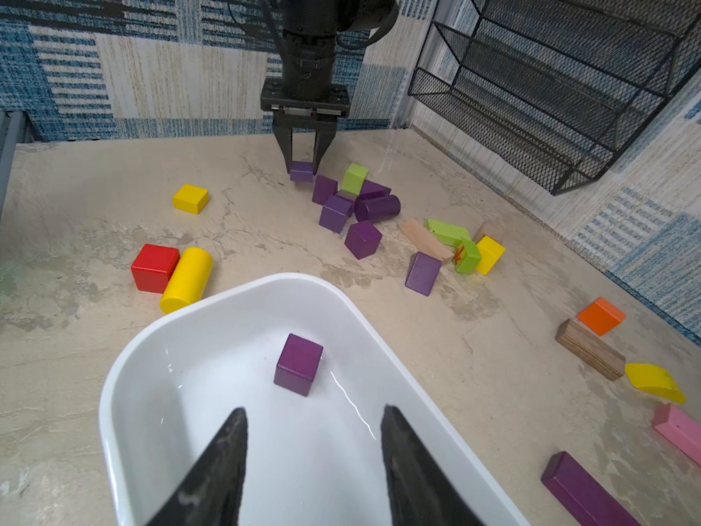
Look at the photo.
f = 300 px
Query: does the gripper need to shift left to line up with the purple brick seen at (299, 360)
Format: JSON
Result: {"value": true}
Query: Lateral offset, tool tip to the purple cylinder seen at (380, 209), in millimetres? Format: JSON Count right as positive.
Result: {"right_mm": 83}
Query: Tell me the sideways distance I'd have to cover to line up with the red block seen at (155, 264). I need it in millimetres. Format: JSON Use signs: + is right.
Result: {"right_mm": -142}
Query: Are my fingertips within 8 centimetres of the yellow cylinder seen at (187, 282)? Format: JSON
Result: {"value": false}
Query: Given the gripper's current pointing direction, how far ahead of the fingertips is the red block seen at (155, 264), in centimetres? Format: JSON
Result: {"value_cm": 16.6}
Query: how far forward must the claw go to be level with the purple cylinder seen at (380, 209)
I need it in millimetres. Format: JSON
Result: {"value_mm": 322}
